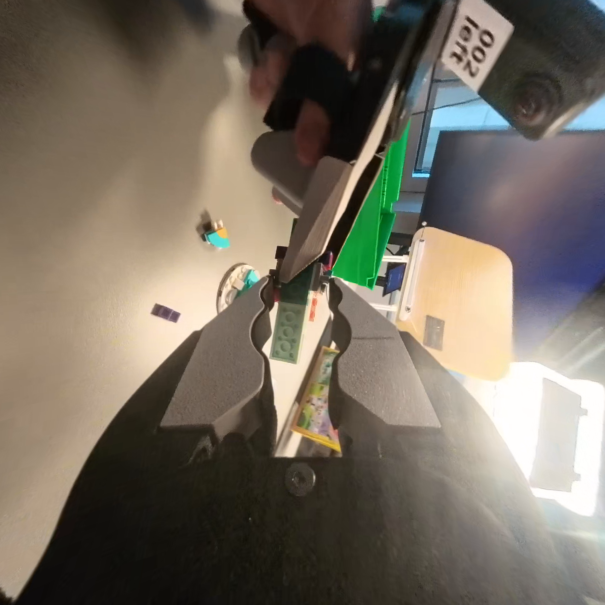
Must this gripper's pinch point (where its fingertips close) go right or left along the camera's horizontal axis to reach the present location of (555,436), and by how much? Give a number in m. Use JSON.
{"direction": "right", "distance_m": 0.413}

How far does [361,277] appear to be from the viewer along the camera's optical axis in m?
0.40

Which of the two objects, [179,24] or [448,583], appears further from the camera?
[179,24]

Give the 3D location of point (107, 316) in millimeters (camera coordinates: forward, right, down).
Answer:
(139, -107, 8)

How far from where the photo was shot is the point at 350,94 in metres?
0.11

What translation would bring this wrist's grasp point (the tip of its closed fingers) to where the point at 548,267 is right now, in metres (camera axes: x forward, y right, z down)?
(1.235, 1.347, -0.177)

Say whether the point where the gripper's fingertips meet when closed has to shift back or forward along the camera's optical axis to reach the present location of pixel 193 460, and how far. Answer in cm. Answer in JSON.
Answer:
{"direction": "back", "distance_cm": 9.6}

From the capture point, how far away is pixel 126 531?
0.04 meters

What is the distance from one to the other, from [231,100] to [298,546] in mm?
246

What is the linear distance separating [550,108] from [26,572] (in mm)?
350

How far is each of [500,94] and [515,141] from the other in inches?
53.88

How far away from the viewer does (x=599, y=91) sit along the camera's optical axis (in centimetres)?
10.9

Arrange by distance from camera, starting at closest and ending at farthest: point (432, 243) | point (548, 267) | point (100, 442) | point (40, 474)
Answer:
point (100, 442) < point (40, 474) < point (432, 243) < point (548, 267)

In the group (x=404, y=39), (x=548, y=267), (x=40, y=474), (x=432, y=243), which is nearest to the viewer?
(x=404, y=39)

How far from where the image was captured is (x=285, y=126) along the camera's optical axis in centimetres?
13.1

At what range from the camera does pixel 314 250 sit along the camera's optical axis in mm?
132

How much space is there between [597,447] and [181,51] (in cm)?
70.8

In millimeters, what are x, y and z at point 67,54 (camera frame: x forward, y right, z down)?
(103, -95, -101)

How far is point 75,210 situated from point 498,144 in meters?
1.54

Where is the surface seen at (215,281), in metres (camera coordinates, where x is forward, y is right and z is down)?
(0.214, -0.073, -0.017)

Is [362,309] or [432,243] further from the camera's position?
[432,243]

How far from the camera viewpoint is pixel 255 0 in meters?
0.12

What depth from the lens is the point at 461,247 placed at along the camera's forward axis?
0.61m

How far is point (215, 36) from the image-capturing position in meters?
0.17

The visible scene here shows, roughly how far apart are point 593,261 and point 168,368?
195.2cm

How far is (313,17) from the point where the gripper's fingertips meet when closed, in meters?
0.12
